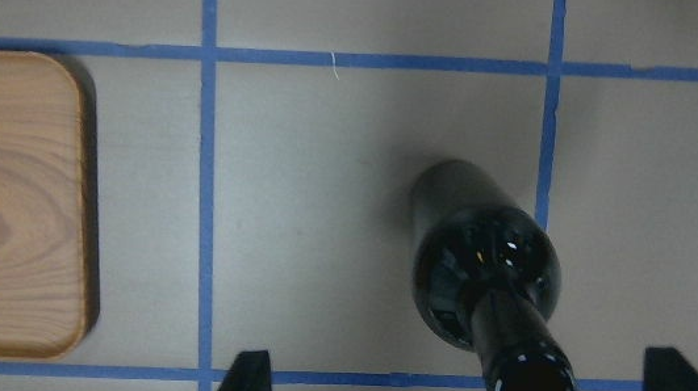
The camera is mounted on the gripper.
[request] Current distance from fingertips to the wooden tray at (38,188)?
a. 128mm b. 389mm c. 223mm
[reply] b.
